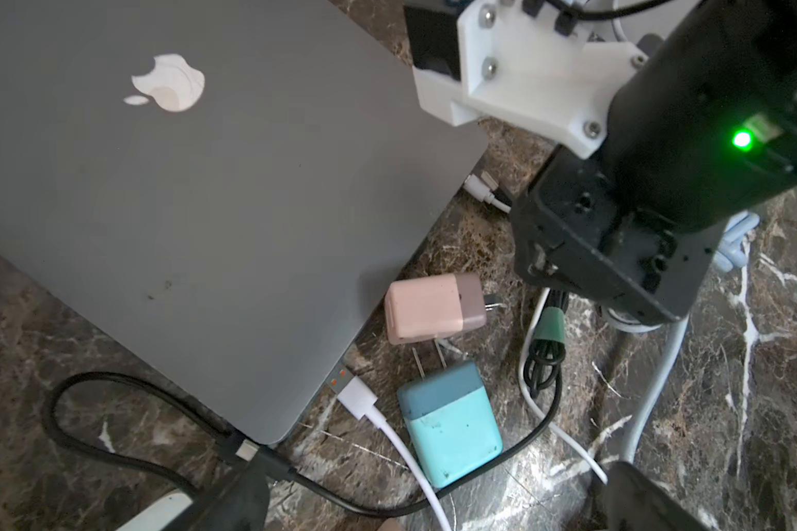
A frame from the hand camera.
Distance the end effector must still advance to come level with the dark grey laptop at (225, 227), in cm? 10.6 centimeters
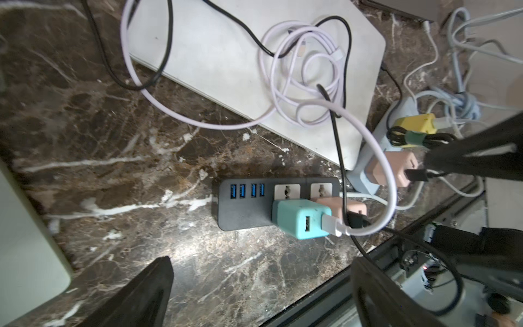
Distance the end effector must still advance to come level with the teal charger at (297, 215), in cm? 6.1 centimeters
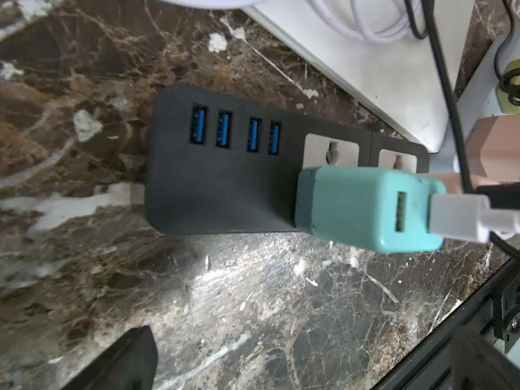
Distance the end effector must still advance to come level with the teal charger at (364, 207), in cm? 2.0 centimeters
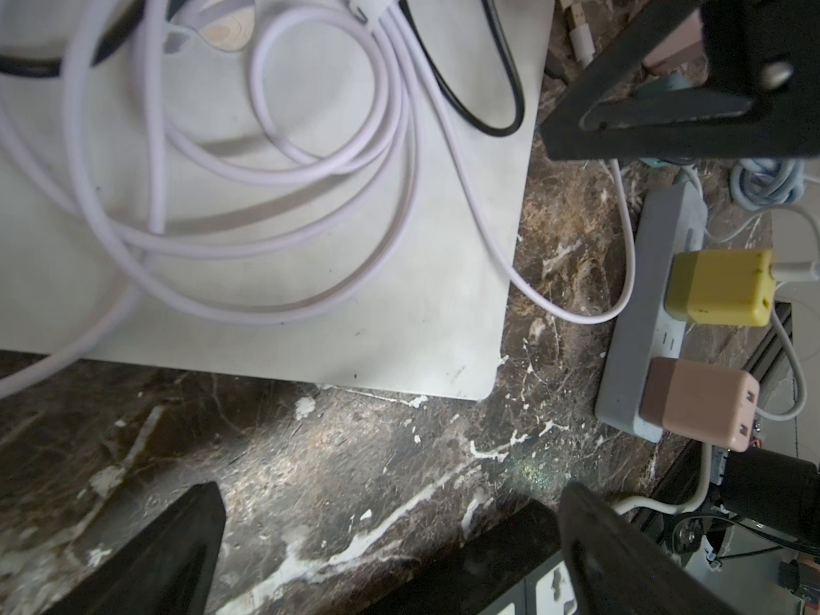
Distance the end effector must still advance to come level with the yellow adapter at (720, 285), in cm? 13.1 centimeters
